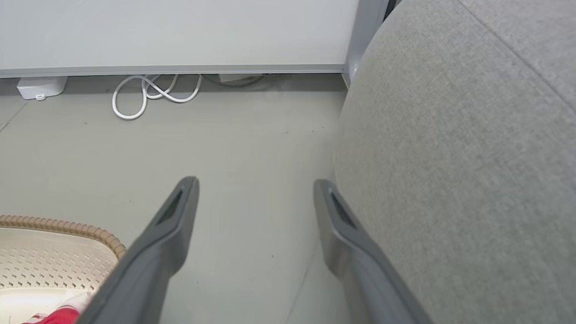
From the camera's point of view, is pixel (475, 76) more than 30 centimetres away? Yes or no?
No.
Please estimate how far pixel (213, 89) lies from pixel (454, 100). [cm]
Just about 58.6 centimetres.
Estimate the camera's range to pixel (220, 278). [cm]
About 39.1 centimetres from the camera.
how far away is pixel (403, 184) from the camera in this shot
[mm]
Roughly 196 millimetres from the viewpoint.
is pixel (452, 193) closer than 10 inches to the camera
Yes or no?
Yes.
